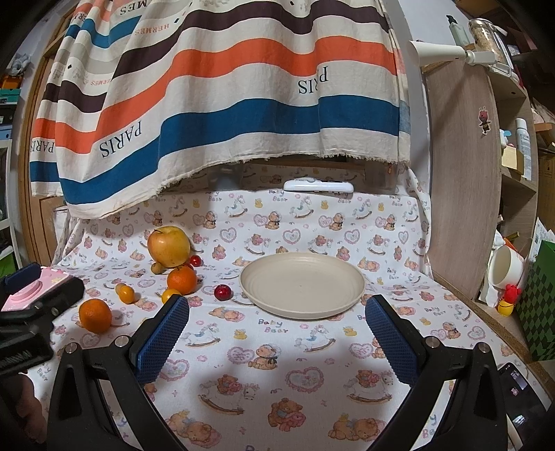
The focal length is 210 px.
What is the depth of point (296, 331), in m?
0.239
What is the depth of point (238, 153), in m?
0.351
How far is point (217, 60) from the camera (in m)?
0.308
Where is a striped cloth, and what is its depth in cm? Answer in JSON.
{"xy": [225, 97], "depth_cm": 33.7}
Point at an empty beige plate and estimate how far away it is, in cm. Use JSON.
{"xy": [301, 284], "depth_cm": 33.8}
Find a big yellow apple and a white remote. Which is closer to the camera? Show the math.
Big yellow apple: at (169, 245), depth ~ 36.7 cm
White remote: at (318, 186), depth ~ 40.7 cm
Compare the depths: 36.7 < 40.7
Closer: big yellow apple
